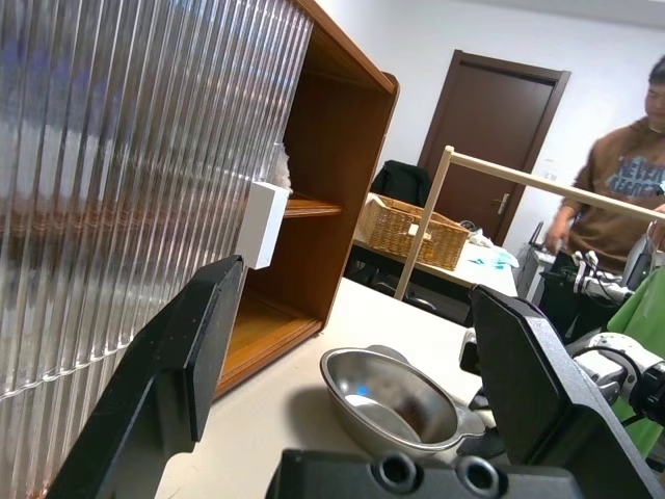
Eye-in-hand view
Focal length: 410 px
What distance separates the point at (x=457, y=231) from the camera?
about 115.6 cm
What's the z-distance of the point at (x=220, y=405) from the camera?
about 34.3 cm
Looking at this photo, what's the depth of the point at (x=364, y=197)?
about 46.3 cm
Please tell me the depth of the point at (x=75, y=55) as seen from the camera.
about 14.3 cm
